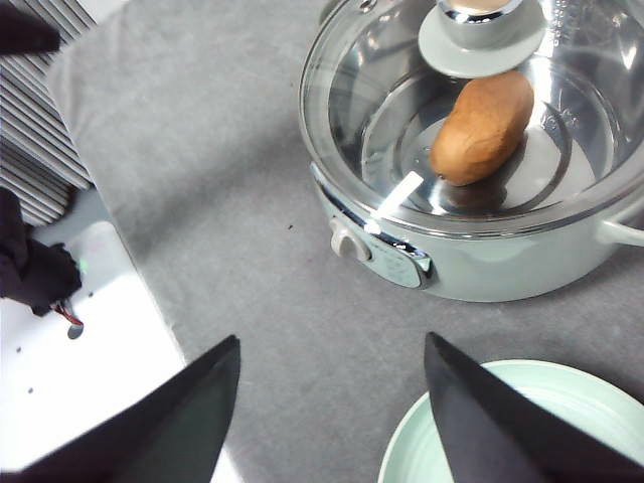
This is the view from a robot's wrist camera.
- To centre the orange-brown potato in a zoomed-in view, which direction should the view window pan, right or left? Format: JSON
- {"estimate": "right"}
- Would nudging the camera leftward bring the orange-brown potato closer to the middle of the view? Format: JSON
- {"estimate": "no"}
